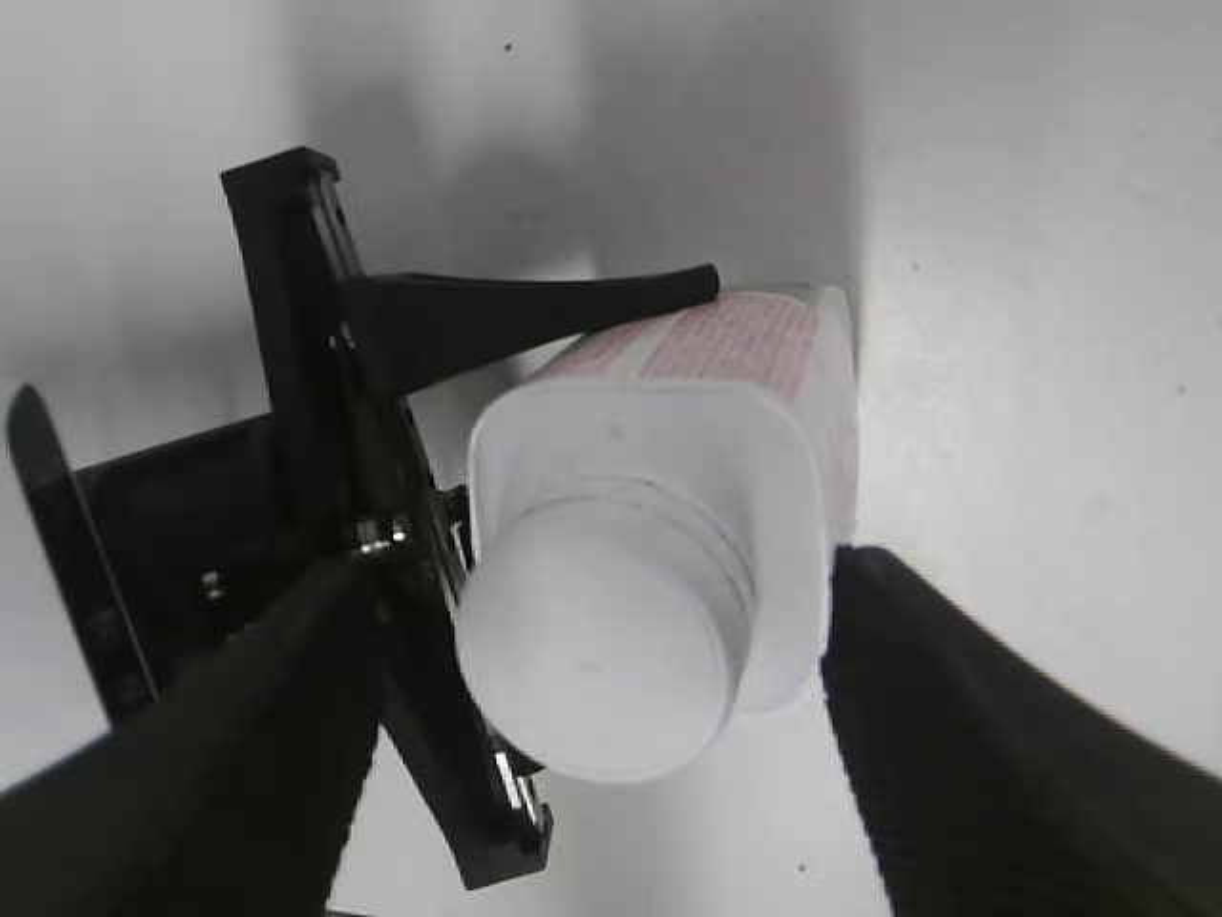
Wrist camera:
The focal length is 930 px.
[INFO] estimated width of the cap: 3.6 centimetres
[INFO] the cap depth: 11.4 centimetres
